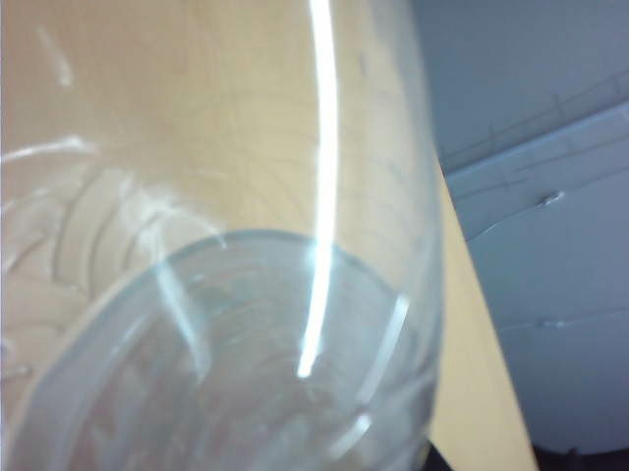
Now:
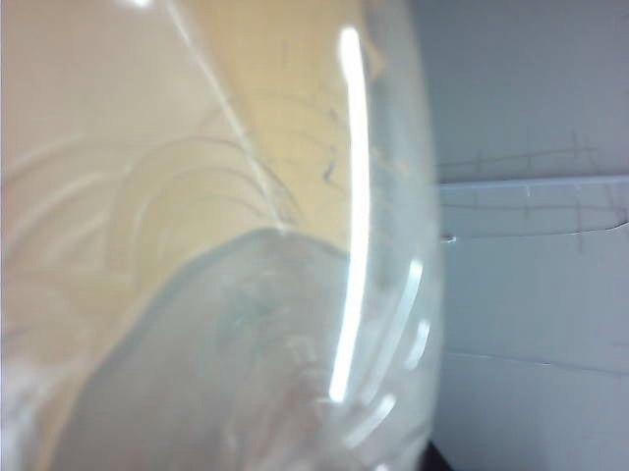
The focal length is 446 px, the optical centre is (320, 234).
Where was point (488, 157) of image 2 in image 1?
[568, 97]
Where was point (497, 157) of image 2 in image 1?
[578, 94]
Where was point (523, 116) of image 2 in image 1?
[590, 42]
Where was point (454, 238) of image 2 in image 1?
[561, 194]
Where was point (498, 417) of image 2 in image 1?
out of view
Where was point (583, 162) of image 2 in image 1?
out of view
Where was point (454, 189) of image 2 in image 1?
[542, 144]
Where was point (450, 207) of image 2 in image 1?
[544, 163]
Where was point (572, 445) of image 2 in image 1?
out of view
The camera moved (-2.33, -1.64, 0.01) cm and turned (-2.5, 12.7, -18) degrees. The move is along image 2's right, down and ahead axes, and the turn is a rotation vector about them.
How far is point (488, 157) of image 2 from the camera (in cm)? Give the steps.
In image 1: (568, 97)
Lens distortion: small
Without the rotation = (568, 97) rotated by (2.5, -12.7, 18) degrees = (483, 152)
Parallax in x = 483 - 488 = -5 px, too small to triangulate
Depth ~ 160.3 cm
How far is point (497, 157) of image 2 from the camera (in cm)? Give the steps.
In image 1: (578, 94)
Lens distortion: small
Without the rotation = (578, 94) rotated by (2.5, -12.7, 18) degrees = (492, 153)
Parallax in x = 492 - 497 = -5 px, too small to triangulate
Depth ~ 159.1 cm
